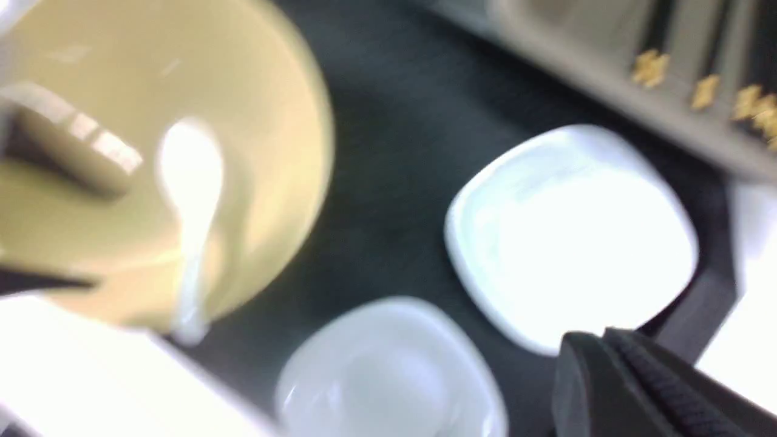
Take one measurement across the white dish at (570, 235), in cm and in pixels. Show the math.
Actual size ≈ 13.3 cm
Edges: (475, 302), (663, 180)
Apparent size = √((663 − 475)² + (302 − 180)²) = 224 px
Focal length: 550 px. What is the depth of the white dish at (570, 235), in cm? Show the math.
Depth = focal length × actual size / apparent size = 550 × 13.3 / 224 = 32.7 cm
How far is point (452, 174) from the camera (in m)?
0.36
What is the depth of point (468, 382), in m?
0.34
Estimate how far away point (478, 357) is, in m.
0.34
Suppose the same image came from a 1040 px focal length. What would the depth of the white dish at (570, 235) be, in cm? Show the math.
Depth = focal length × actual size / apparent size = 1040 × 13.3 / 224 = 61.8 cm
